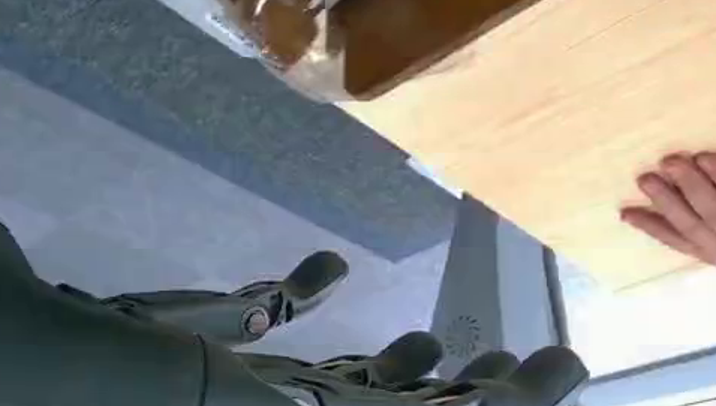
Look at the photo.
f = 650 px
**Question:** Depth ordering question: the surface at (673, 333) in front of the surface at (590, 23) relative to the camera?
**Answer:** No

**Question:** Depth ordering question: the surface at (411, 288) in front of the surface at (274, 205) relative to the camera?
**Answer:** No

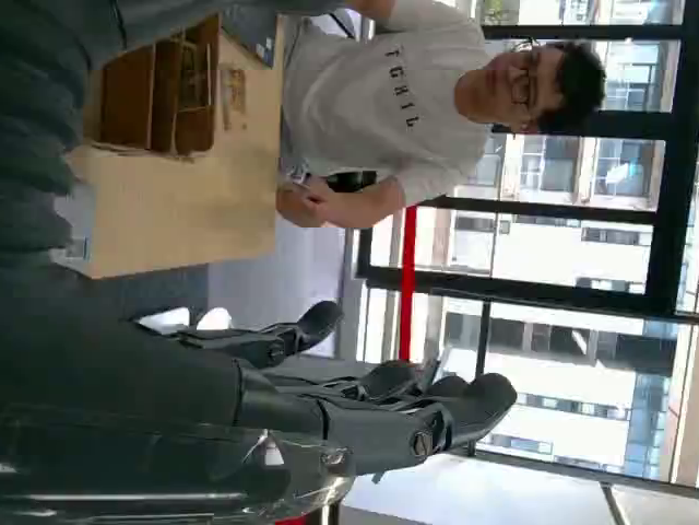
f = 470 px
**Question:** Depth ordering question: the surface at (154, 226) in front of the surface at (524, 30) relative to the camera?
**Answer:** Yes

**Question:** Depth ordering question: the surface at (276, 72) in front of the surface at (340, 155) relative to the camera?
**Answer:** Yes

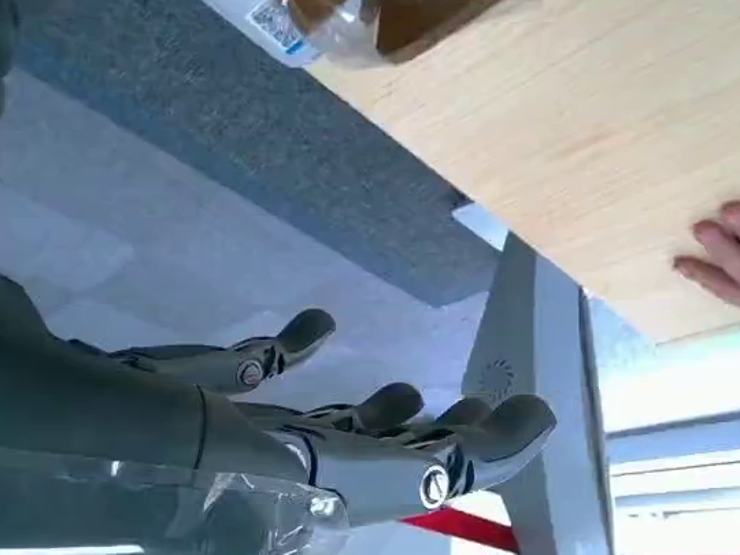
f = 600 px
**Question:** Depth ordering question: the surface at (652, 529) in front of the surface at (681, 119) relative to the camera?
**Answer:** No

**Question:** Depth ordering question: the surface at (121, 318) in front of the surface at (366, 273) relative to the camera?
**Answer:** No

